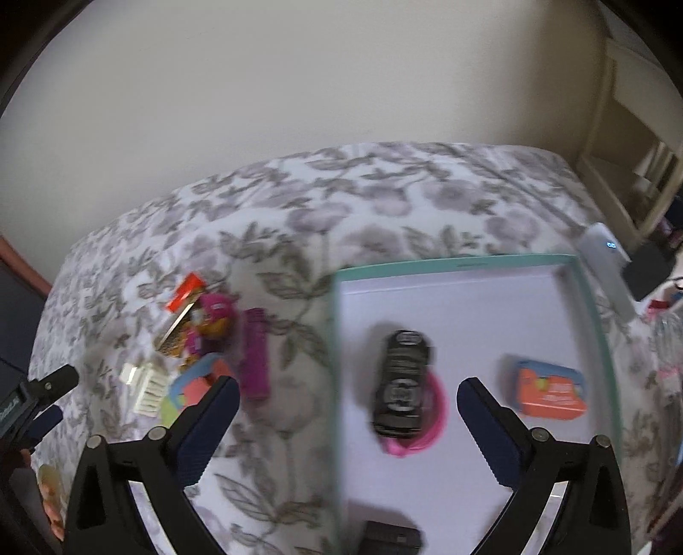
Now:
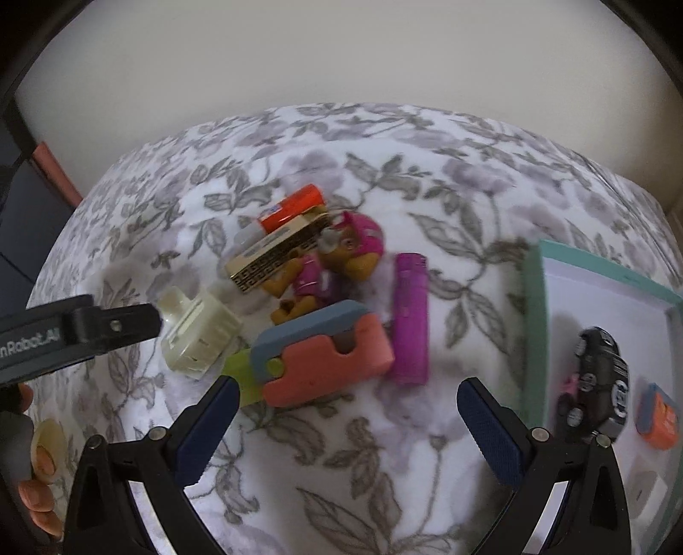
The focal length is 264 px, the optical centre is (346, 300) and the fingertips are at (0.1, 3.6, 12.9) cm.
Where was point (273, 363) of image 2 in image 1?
[181, 397]
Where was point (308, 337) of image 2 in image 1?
[194, 379]
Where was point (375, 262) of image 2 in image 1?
[227, 323]
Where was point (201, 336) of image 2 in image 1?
[147, 389]
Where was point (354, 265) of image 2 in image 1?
[212, 329]
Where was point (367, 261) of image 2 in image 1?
[219, 324]
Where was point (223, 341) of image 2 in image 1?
[162, 390]
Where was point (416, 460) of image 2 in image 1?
[274, 448]
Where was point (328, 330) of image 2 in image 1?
[202, 374]
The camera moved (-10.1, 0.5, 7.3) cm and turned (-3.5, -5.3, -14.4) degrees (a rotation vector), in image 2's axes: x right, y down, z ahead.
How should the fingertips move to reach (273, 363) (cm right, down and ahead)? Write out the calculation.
In image 1: (181, 397)
Lens distortion: too large to triangulate
Depth ≈ 12.5 cm
Right of the camera ≈ -3.6 cm
Down from the camera ≈ 3.1 cm
Offset = (right, down, depth) - fingertips = (-3.6, 3.1, 12.5) - (0.1, 3.6, 12.9) = (-3.7, -0.5, -0.4) cm
Between the fingers? maybe
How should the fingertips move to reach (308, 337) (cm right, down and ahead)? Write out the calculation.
In image 1: (194, 379)
Lens distortion: too large to triangulate
Depth ≈ 12.6 cm
Right of the camera = (x - centre x) * depth / focal length = (308 - 346) * 12.6 / 264 = -1.8 cm
Down from the camera = (y - centre y) * depth / focal length = (337 - 300) * 12.6 / 264 = 1.8 cm
Offset = (right, down, depth) - fingertips = (-1.8, 1.8, 12.6) - (0.1, 3.6, 12.9) = (-1.9, -1.8, -0.3) cm
Between the fingers? no
